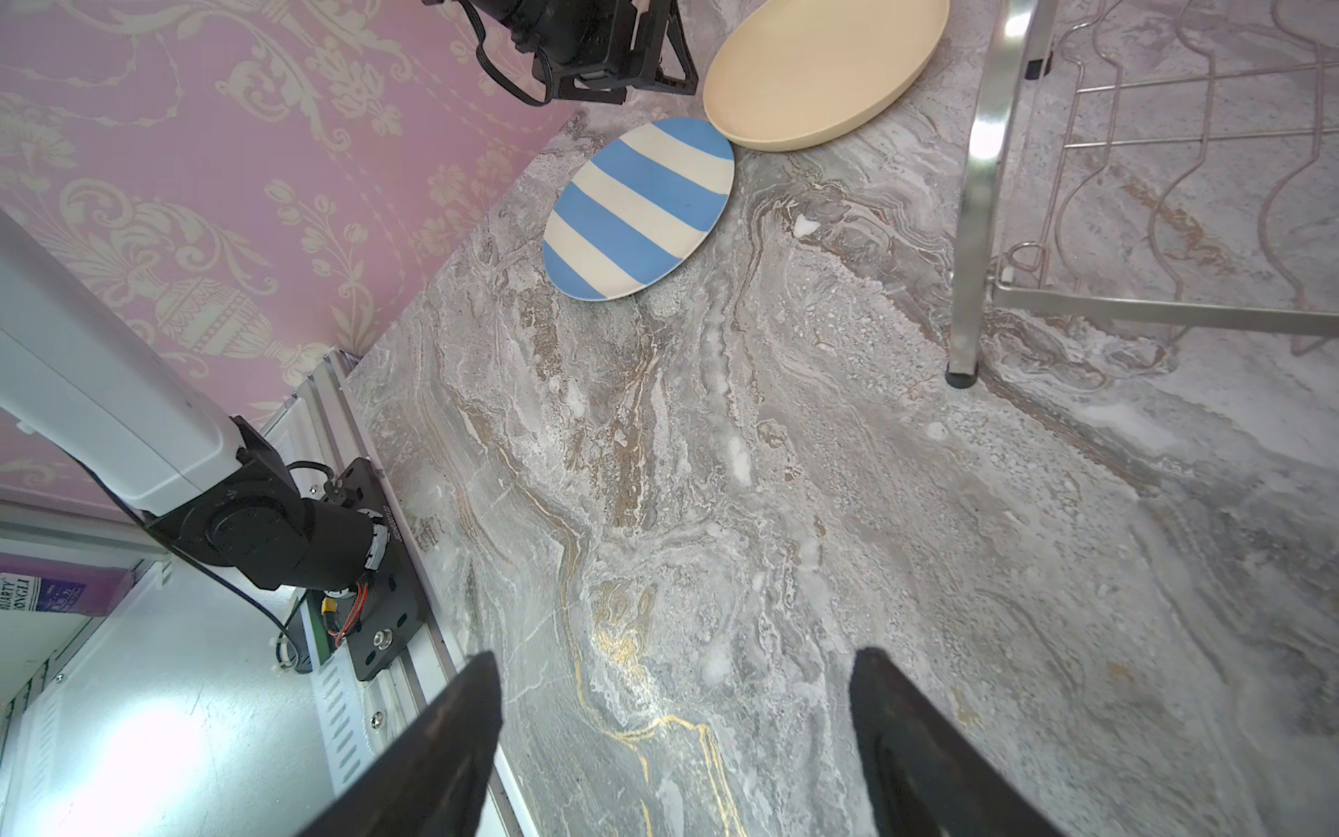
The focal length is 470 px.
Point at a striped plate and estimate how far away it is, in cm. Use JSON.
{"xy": [639, 207], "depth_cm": 44.7}
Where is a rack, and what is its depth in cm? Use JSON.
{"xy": [1164, 184], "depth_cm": 26.3}
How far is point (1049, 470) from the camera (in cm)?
23.4
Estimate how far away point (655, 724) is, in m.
0.27
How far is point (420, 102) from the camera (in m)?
0.54
